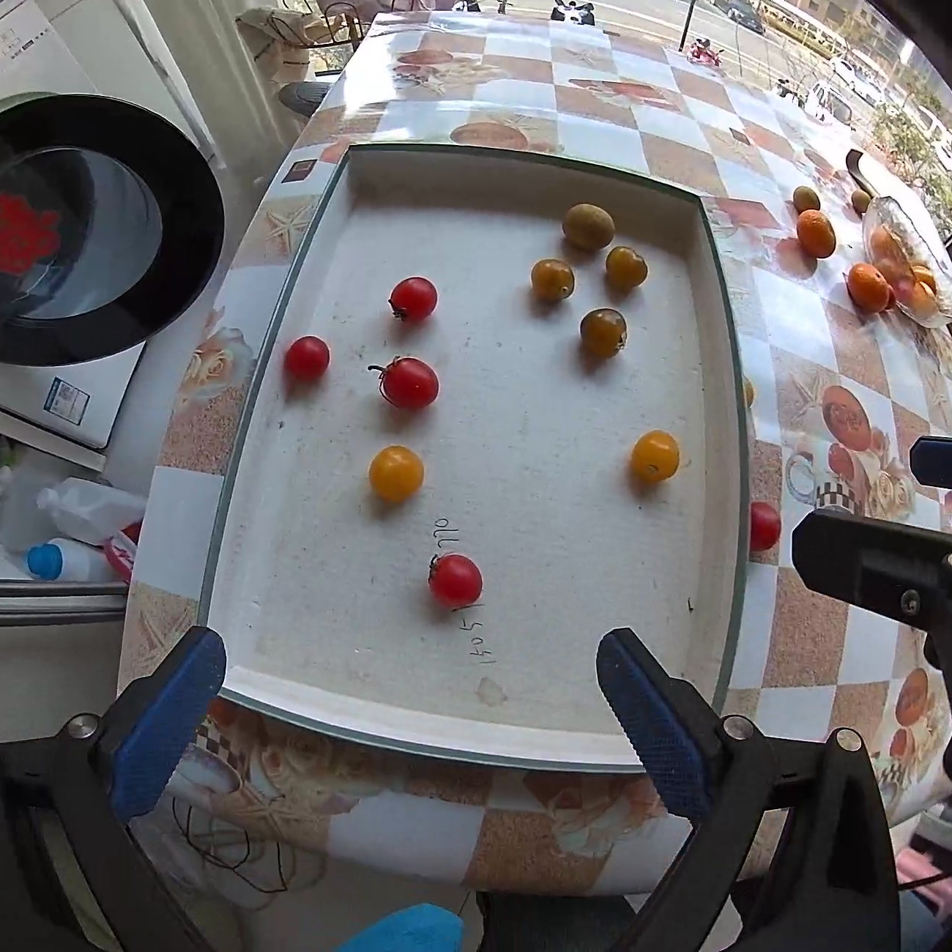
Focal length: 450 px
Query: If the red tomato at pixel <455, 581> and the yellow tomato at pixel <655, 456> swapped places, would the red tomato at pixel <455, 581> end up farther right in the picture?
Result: Yes.
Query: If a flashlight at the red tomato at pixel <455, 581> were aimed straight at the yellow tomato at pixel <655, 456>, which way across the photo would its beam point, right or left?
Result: Right.
